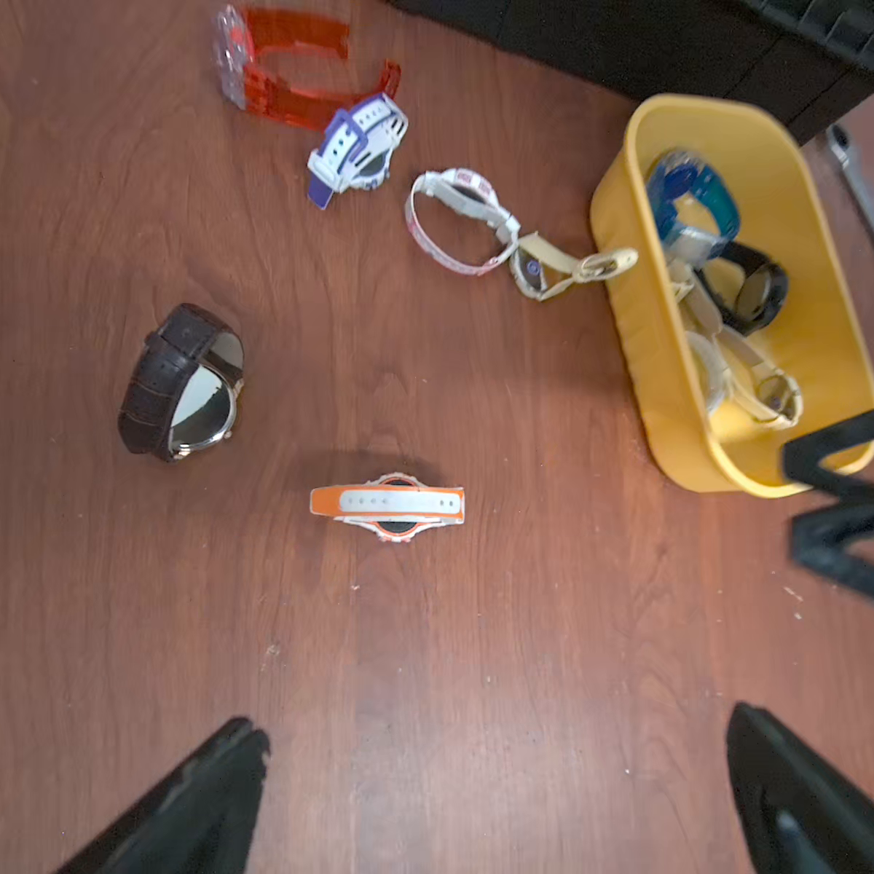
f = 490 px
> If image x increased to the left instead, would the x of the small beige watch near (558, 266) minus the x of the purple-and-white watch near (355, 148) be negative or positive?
Negative
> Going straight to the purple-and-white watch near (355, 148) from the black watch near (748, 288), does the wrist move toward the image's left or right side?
Left
